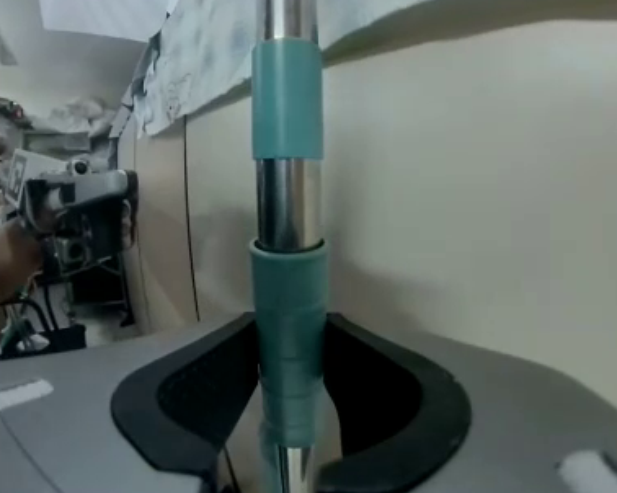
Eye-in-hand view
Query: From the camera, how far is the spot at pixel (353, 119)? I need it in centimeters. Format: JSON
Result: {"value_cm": 15.8}
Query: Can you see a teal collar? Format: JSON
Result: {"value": true}
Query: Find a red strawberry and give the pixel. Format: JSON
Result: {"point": null}
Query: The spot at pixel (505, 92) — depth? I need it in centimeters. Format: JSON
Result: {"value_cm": 9.2}
